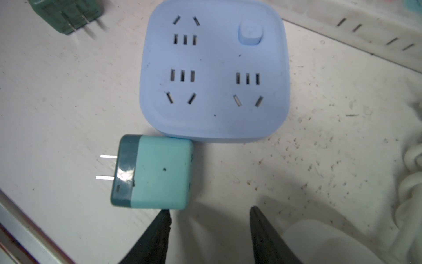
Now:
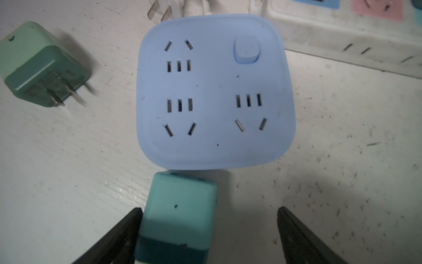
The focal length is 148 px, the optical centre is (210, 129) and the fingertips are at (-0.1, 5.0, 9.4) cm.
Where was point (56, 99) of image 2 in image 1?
[70, 24]
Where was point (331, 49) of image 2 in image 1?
[327, 23]
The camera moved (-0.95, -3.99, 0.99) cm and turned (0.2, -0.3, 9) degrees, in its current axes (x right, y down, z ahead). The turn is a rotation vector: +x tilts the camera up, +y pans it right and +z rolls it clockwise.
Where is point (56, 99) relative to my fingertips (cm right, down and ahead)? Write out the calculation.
In image 1: (70, 24)
Lens distortion: small, but non-square pixels can throw off triangulation
Depth ~ 11.0 cm
Right of the camera = (x - centre x) * depth / focal length = (56 - 210) * 11.0 / 148 = -11.4 cm
Down from the camera = (y - centre y) * depth / focal length = (99 - 129) * 11.0 / 148 = -2.2 cm
From the fingertips = (right, down, depth) - fingertips = (-11.4, -2.2, 11.0) - (-0.1, 5.0, 9.4) = (-11.3, -7.2, 1.6) cm
Between the fingers? no
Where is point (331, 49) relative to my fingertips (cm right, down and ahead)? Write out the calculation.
In image 1: (327, 23)
Lens distortion: small
Without the rotation = (327, 23) rotated by (-0.2, 0.3, -9) degrees = (310, 6)
Shift in y = 6 - 49 = -43 px
Pixels from centre = 6 - 129 = -123 px
Depth = (focal length * move down - pixels from centre * move ahead) / shift = (148 * (-3.99) - (-123) * 0.99) / (-43) = (-590.52 - (-121.77)) / (-43) = -468.75 / (-43) = 10.9 cm
Right of the camera ~ 8.9 cm
Down from the camera ~ -5.6 cm
From the fingertips = (right, down, depth) - fingertips = (8.9, -5.6, 10.9) - (-0.1, 5.0, 9.4) = (9.0, -10.6, 1.5) cm
Between the fingers? no
